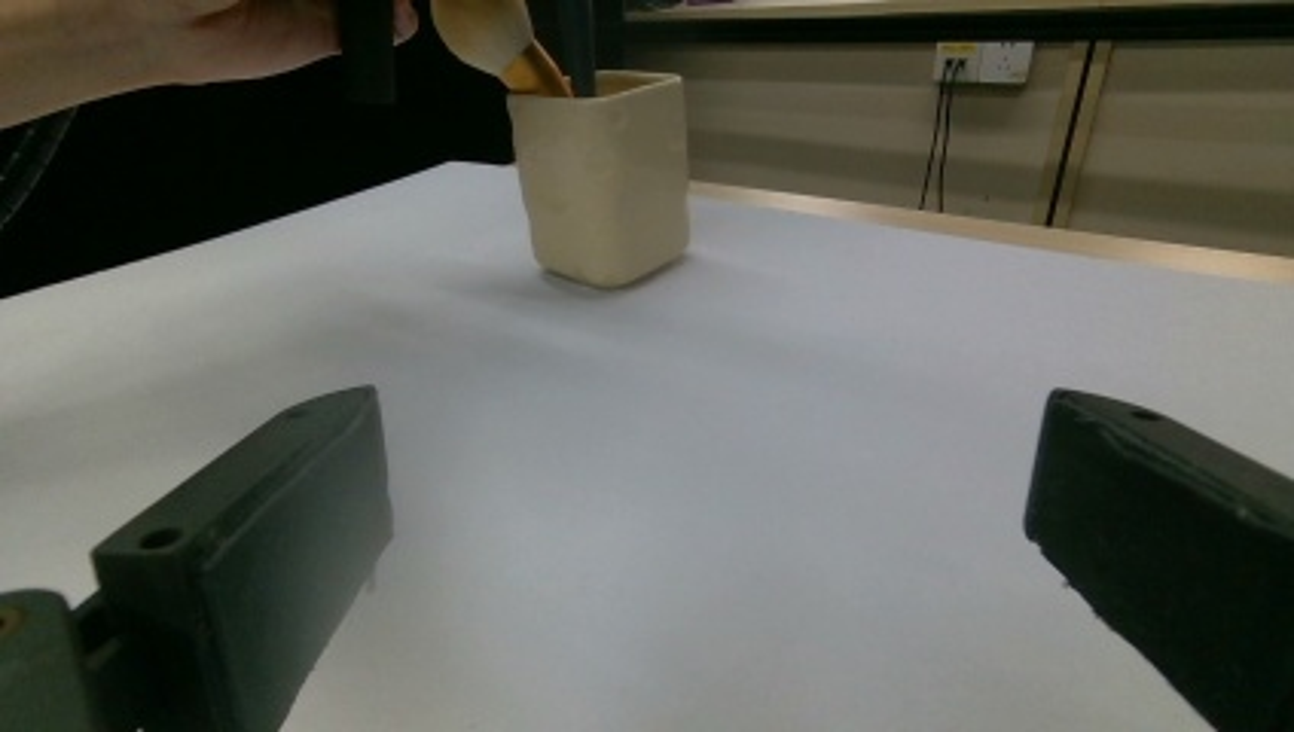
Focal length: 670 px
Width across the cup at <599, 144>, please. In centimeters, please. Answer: The width of the cup at <599, 144> is 9.4 cm.
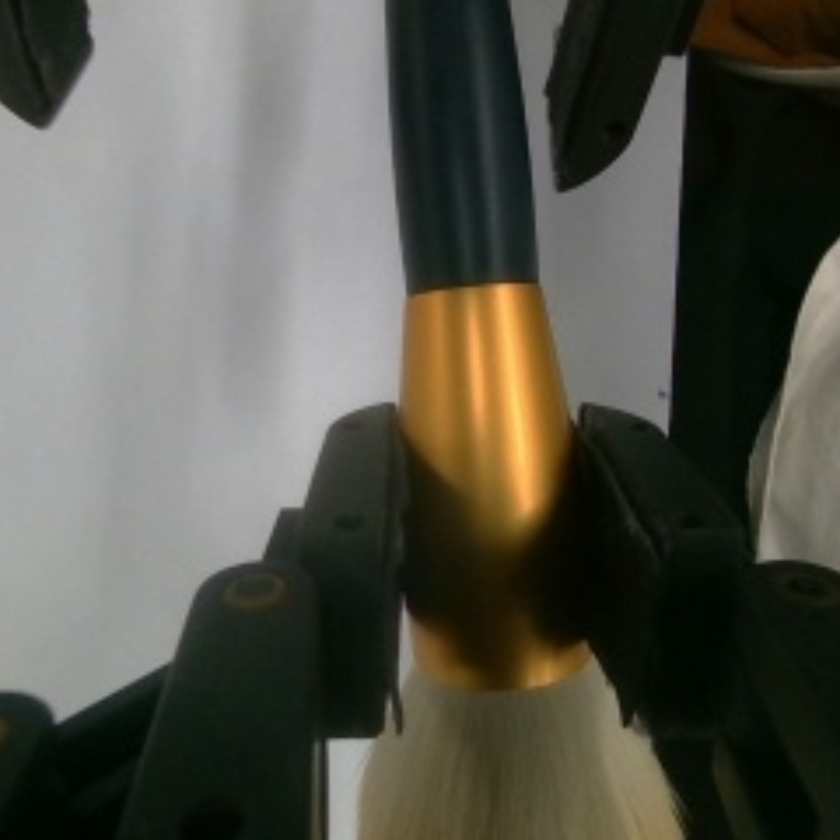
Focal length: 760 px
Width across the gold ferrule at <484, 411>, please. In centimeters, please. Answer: The width of the gold ferrule at <484, 411> is 1.6 cm.
